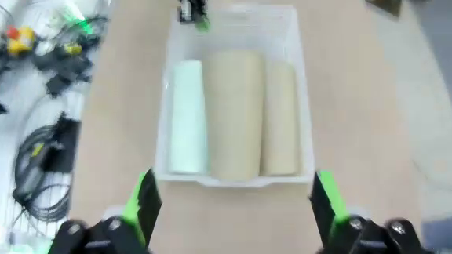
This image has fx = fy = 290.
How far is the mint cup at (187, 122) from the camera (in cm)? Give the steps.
Physical size ≈ 15.8 cm
Edge pixels: (187, 60), (187, 173)
Size in pixels = 173 - 60 = 113 px
Distance = focal length · physical size / size in pixels = 290 · 15.8 / 113 = 40.5 cm
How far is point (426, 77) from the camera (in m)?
1.455
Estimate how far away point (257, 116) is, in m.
0.341
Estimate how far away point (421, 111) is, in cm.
136.0
